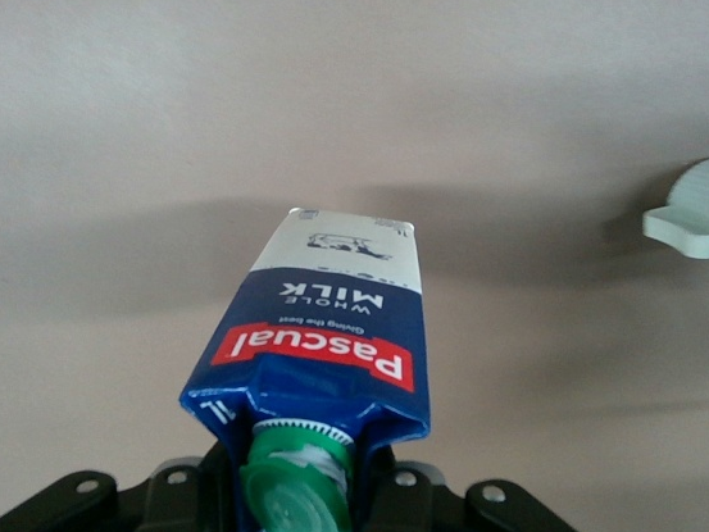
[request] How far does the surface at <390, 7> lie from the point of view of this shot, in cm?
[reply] 37.1 cm
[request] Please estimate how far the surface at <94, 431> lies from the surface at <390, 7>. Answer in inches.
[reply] 19.1 in
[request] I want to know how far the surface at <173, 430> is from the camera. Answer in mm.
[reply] 501 mm
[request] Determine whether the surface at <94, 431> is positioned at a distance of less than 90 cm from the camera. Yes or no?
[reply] yes
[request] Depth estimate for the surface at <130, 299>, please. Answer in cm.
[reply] 44.7 cm
